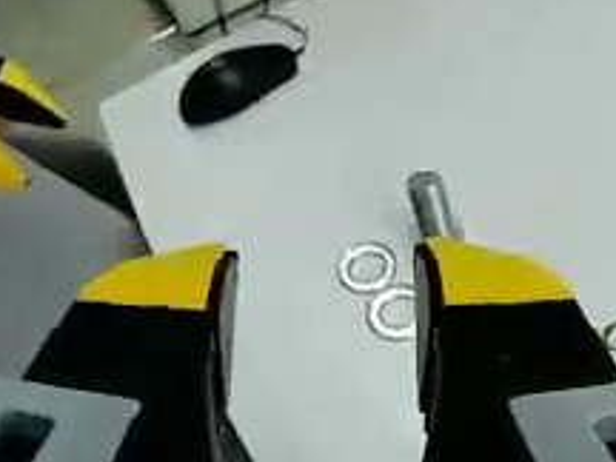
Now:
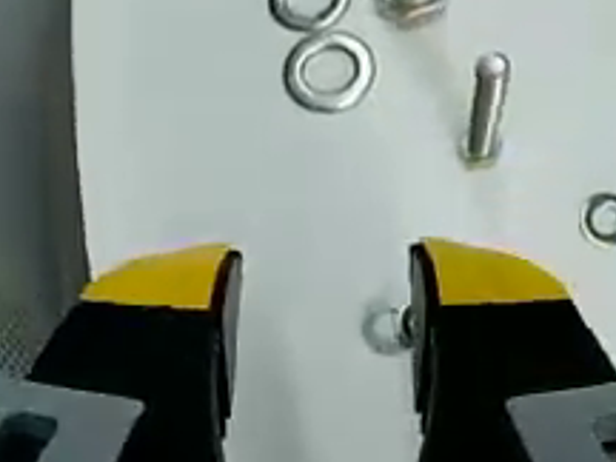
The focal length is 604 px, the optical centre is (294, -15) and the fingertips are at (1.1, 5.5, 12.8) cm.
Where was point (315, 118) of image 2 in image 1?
[396, 346]
